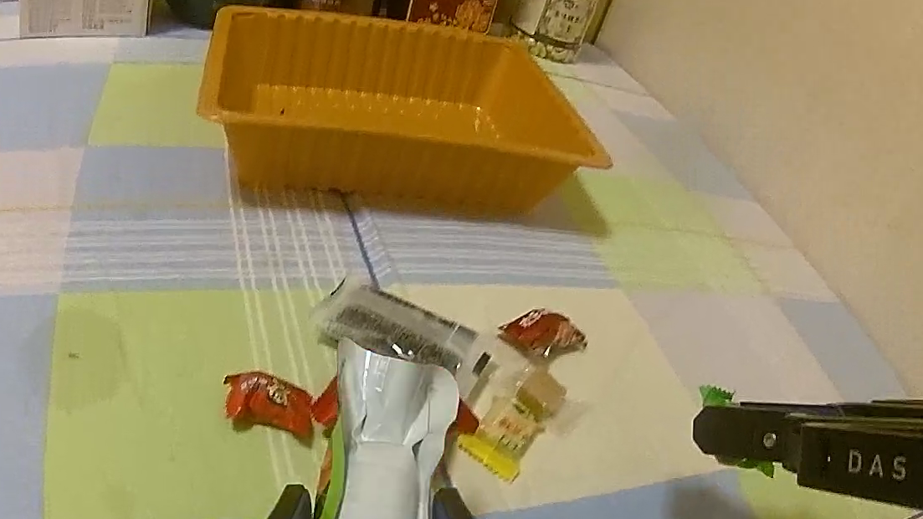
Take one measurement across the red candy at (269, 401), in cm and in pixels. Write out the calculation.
Physical size: about 3.8 cm
Opposite edges: (228, 391), (312, 413)
Size in pixels = sqrt((312 - 228)^2 + (413 - 391)^2) = 87 px
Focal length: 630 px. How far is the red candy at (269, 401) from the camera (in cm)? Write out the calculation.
Distance = focal length * physical size / size in pixels = 630 * 3.8 / 87 = 27.5 cm
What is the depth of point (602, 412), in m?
0.33
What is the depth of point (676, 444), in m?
0.32
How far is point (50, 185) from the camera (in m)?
0.35
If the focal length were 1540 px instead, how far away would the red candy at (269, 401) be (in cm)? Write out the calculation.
Distance = focal length * physical size / size in pixels = 1540 * 3.8 / 87 = 67.3 cm
